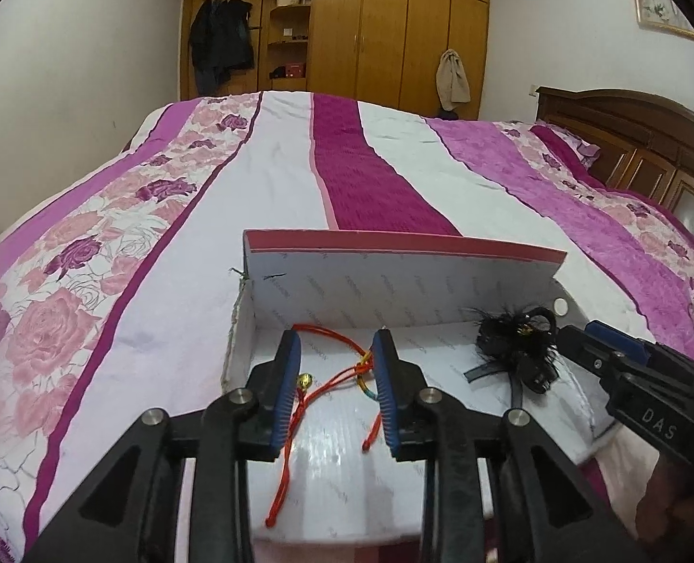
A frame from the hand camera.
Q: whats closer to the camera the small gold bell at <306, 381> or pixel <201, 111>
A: the small gold bell at <306, 381>
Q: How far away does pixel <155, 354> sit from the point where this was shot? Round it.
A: approx. 18 centimetres
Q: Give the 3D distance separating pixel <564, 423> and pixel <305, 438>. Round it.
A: approx. 20 centimetres
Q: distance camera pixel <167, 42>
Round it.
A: approx. 168 centimetres
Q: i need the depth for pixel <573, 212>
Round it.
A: approx. 59 centimetres
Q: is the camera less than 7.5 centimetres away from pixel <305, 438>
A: no
